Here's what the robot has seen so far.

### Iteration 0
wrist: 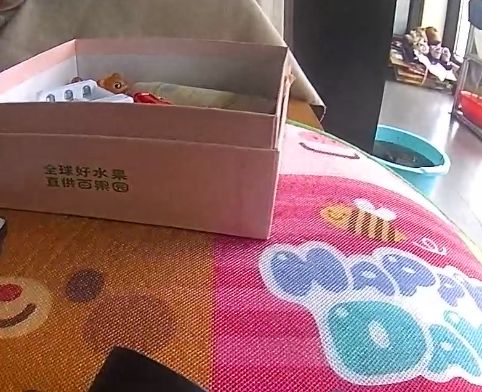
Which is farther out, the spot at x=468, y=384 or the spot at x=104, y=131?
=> The spot at x=104, y=131

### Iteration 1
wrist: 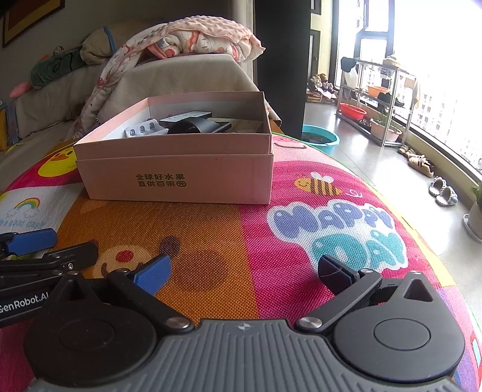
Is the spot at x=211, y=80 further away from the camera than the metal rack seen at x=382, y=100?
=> No
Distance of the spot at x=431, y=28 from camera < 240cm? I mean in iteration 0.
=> No
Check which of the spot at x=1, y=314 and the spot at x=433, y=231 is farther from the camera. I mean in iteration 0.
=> The spot at x=433, y=231
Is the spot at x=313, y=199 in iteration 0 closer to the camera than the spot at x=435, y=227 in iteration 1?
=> Yes
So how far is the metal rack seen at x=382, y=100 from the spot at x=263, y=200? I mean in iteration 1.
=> Approximately 208.5cm
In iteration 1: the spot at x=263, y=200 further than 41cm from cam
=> No
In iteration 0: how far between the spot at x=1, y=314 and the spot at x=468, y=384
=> Approximately 20.8cm
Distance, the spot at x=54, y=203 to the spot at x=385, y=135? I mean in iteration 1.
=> Approximately 215.0cm
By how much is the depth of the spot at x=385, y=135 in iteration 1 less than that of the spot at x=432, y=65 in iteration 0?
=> 139.2cm
